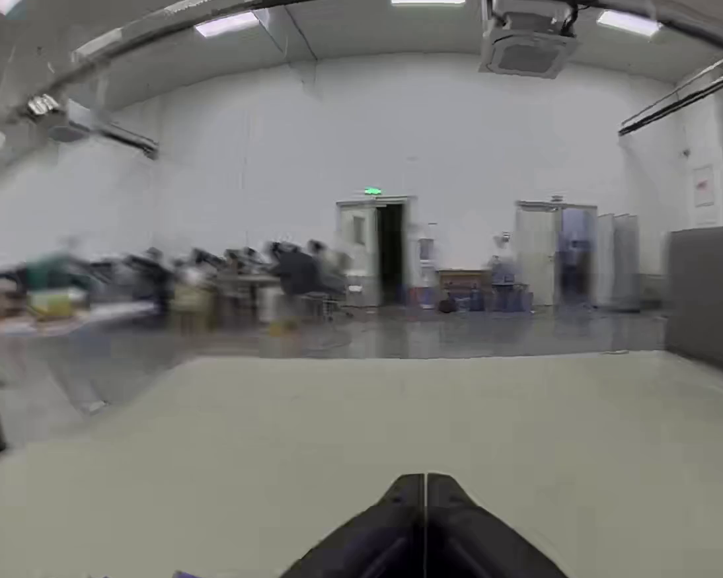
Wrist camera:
Compute the depth of the spot at 259,250 in camera coordinates.
[A] 1140.6 centimeters
[B] 785.3 centimeters
[C] 1656.9 centimeters
B

What distance separates the spot at 342,433 from the camera?
[A] 45.3 centimeters
[B] 77.4 centimeters
[C] 26.6 centimeters
B

What is the depth value of the spot at 703,460?
[A] 65.8 centimeters
[B] 101.2 centimeters
[C] 42.8 centimeters
[D] 27.8 centimeters
C

What depth would a depth sensor at the camera report for the spot at 160,574?
[A] 34.7 centimeters
[B] 18.6 centimeters
A

Guess how far the spot at 658,248 is from the lens.
[A] 446.9 centimeters
[B] 644.1 centimeters
B

How far is the spot at 202,309 from me, looking through this camera?
[A] 145.3 centimeters
[B] 534.3 centimeters
[C] 1024.5 centimeters
[D] 278.6 centimeters
B

Could you estimate how far the spot at 490,477 is from the camera?
[A] 54.8 centimeters
[B] 97.8 centimeters
[C] 174.6 centimeters
[D] 30.7 centimeters
A

Judging from the image, how far is the spot at 342,433 from the spot at 490,477?
[A] 18.0 centimeters
[B] 64.9 centimeters
[C] 9.4 centimeters
[D] 34.1 centimeters
D

